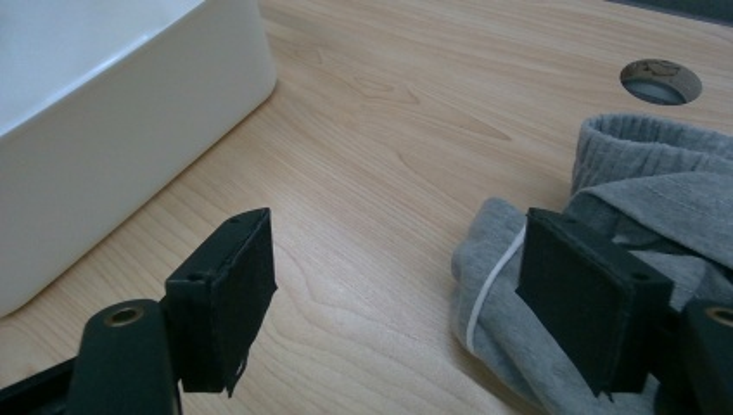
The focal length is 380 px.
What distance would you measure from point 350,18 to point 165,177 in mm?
222

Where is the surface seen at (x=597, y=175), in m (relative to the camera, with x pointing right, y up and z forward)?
(0.107, 0.015, 0.173)

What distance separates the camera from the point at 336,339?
19.3cm

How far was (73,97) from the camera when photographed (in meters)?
0.192

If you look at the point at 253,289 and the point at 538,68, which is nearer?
the point at 253,289

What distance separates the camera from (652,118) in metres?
0.171

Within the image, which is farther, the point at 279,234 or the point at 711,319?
the point at 279,234

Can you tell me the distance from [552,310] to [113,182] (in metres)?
0.247

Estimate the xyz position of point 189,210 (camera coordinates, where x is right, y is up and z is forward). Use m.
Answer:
(-0.118, -0.002, 0.250)

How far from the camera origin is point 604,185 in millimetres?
162

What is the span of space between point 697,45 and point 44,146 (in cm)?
43.2

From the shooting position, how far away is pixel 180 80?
0.762ft

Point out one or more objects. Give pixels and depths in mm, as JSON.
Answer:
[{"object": "grey garment", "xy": [638, 199], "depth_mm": 153}]

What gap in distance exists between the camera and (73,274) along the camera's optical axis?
23.3cm

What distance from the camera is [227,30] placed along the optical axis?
241 millimetres

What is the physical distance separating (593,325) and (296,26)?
36.0cm

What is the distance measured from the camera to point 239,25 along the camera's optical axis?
246 millimetres
